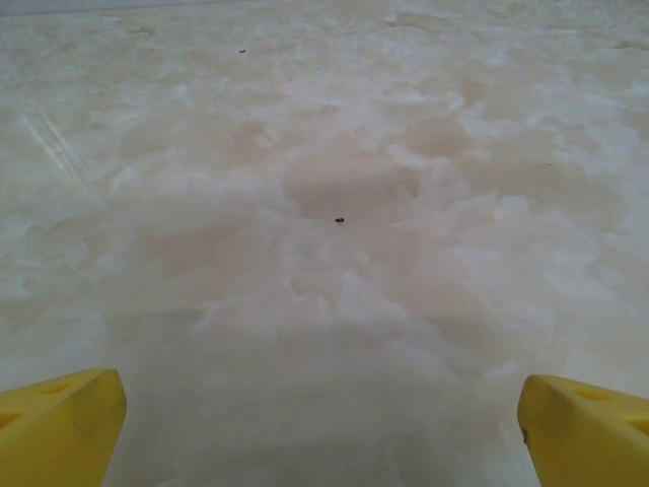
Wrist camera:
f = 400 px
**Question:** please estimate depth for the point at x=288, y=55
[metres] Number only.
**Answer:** 0.290

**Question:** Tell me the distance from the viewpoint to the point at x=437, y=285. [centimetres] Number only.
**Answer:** 17.1

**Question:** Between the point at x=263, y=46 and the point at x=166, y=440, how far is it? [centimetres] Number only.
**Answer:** 27.2

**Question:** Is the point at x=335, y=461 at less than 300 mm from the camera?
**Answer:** yes

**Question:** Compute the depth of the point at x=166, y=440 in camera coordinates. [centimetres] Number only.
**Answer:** 13.9

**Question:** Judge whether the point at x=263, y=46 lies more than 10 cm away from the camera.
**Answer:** yes

